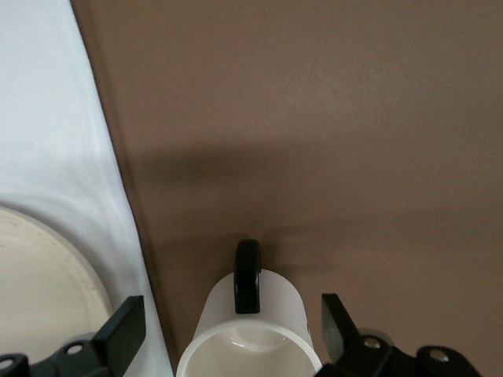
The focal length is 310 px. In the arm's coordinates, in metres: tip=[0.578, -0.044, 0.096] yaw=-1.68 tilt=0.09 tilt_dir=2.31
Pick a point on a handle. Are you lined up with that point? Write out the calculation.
Handle: at (247, 267)
Going straight down, the gripper lands at: (239, 273)
Gap right in the picture ≈ 0.006 m
Gap up in the picture ≈ 0.004 m
Picture right, in the arm's axes = (cos(yaw), sin(yaw)) = (cos(-1.68), sin(-1.68)) = (-0.109, -0.994)
Picture up, in the arm's axes = (-sin(yaw), cos(yaw)) = (0.994, -0.109)
Move = gap right × picture right + gap up × picture up = 0.006 × (-0.109, -0.994) + 0.004 × (0.994, -0.109) = (0.003, -0.006) m
Target = tip + move = (0.578, -0.044) + (0.003, -0.006) = (0.581, -0.050) m
Distance to move = √(0.003² + (-0.006)²) = 0.007 m
Lined up (within 0.02 m)? 0.007 < 0.02, so yes
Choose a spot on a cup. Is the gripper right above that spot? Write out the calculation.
Cup: at (275, 342)
Going straight down, the gripper lands at: (239, 273)
Gap right in the picture ≈ 0.026 m
Gap up in the picture ≈ -0.096 m
Picture right, in the arm's axes = (cos(yaw), sin(yaw)) = (cos(-1.68), sin(-1.68)) = (-0.109, -0.994)
Picture up, in the arm's axes = (-sin(yaw), cos(yaw)) = (0.994, -0.109)
Move = gap right × picture right + gap up × picture up = 0.026 × (-0.109, -0.994) + (-0.096) × (0.994, -0.109) = (-0.098, -0.015) m
Target = tip + move = (0.578, -0.044) + (-0.098, -0.015) = (0.480, -0.059) m
Distance to move = √((-0.098)² + (-0.015)²) = 0.099 m
Lined up (within 0.02 m)? 0.099 ≥ 0.02, so no
